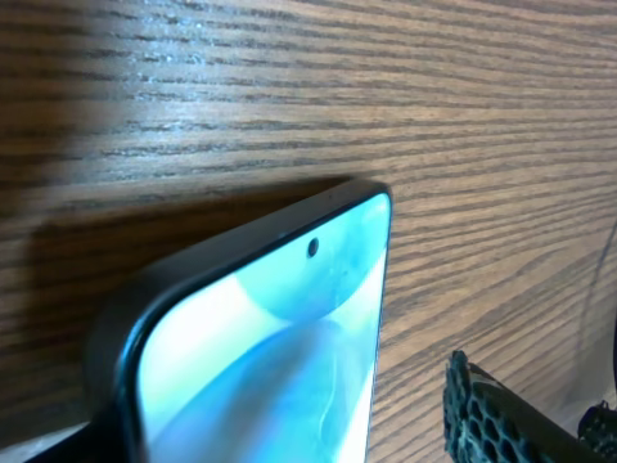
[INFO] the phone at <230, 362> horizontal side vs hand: left
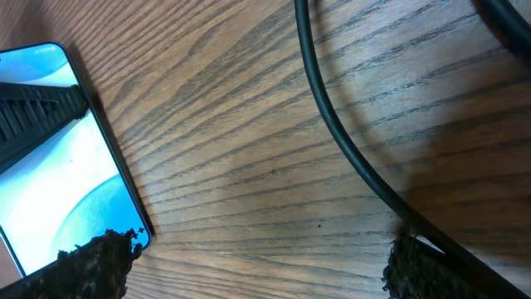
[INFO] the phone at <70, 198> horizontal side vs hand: left
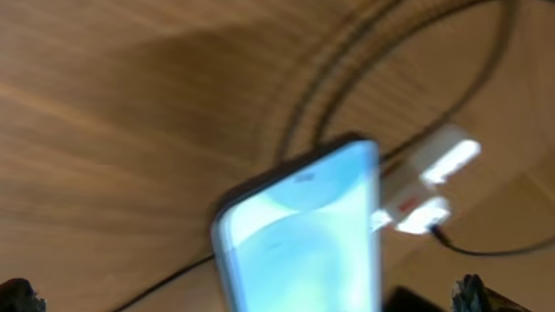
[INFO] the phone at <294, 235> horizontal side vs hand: right
